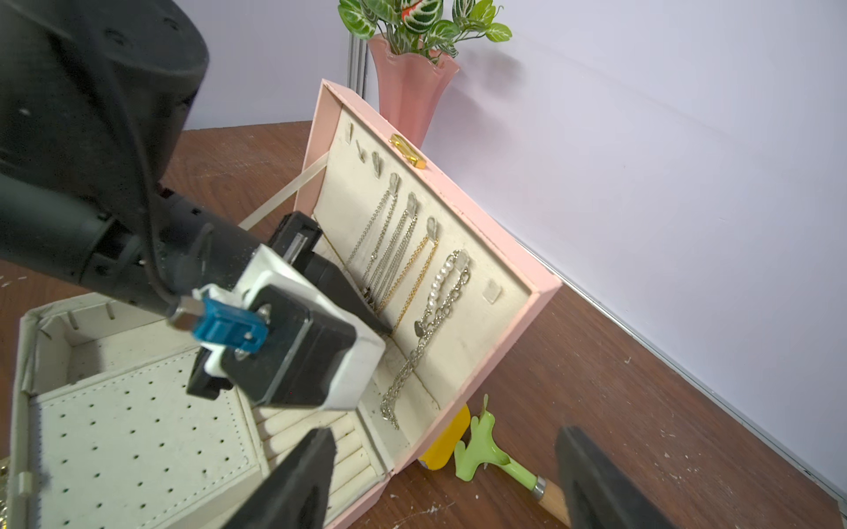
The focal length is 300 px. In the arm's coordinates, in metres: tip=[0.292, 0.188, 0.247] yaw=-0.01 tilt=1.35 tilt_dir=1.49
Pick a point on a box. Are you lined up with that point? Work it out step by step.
Box: at (98, 349)
Where the gripper would land, going straight down: below the image
Offset right in the image ≈ -0.251 m
Offset up in the image ≈ 0.111 m
Image right, in the arm's axes = (cos(yaw), sin(yaw)) = (cos(-0.01), sin(-0.01)) = (1.000, -0.010)
Image up, in the arm's axes = (-sin(yaw), cos(yaw)) = (0.010, 1.000)
Move = offset right · image right + offset up · image up = -0.251 · (1.000, -0.010) + 0.111 · (0.010, 1.000) = (-0.250, 0.114) m
New position = tip + move = (0.292, 0.188) + (-0.250, 0.114) = (0.042, 0.302) m
Length of the move = √((-0.250)² + 0.114²) = 0.275 m
Lined up (within 0.02 m)? 0.275 ≥ 0.02, so no
